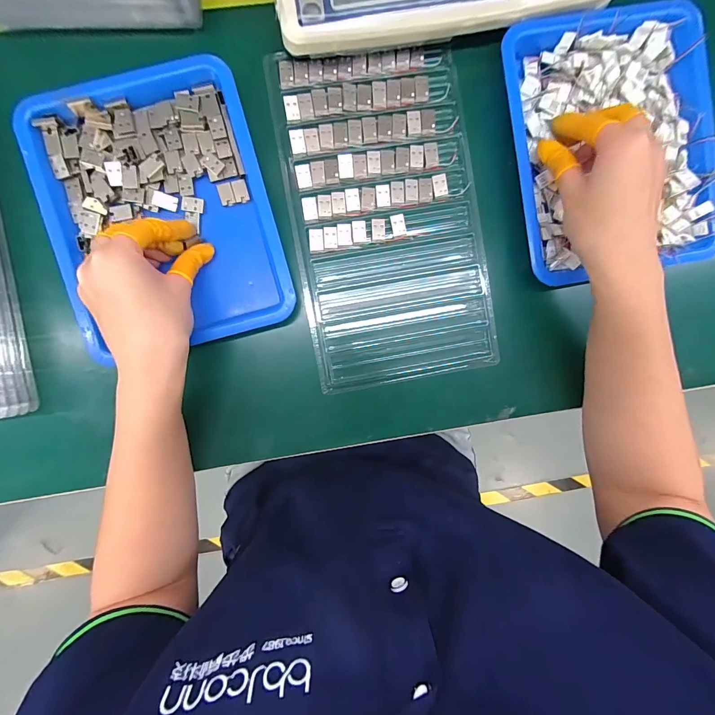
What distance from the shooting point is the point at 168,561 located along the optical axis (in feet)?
0.939

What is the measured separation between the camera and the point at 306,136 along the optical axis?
0.305 metres

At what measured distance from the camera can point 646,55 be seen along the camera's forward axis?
0.311m

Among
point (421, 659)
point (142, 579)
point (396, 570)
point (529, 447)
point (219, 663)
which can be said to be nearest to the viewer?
point (421, 659)

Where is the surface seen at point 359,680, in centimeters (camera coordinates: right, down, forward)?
(0.1, 15.2, 16.8)

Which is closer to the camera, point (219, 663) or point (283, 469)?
point (219, 663)

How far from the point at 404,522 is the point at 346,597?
7.5 centimetres

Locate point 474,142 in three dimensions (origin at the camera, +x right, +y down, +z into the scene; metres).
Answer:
(0.112, -0.205, 0.341)

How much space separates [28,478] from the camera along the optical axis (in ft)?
1.058

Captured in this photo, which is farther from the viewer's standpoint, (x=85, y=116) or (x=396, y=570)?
(x=85, y=116)

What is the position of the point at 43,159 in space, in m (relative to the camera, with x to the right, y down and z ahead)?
(-0.249, -0.158, 0.284)

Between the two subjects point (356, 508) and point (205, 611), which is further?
point (356, 508)

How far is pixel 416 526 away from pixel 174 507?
19.0 cm

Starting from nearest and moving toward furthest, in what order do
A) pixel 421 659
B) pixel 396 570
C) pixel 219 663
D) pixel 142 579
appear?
1. pixel 421 659
2. pixel 219 663
3. pixel 396 570
4. pixel 142 579

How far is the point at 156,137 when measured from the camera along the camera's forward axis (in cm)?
29.3

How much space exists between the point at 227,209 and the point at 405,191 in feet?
0.508

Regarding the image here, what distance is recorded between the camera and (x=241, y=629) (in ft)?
0.680

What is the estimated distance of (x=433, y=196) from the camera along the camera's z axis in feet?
1.033

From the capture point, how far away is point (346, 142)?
0.307 meters

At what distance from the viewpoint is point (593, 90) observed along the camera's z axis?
30.1 centimetres

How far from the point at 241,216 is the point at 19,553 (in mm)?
1615

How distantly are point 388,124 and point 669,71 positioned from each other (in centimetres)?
25.3

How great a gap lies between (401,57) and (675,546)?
424mm
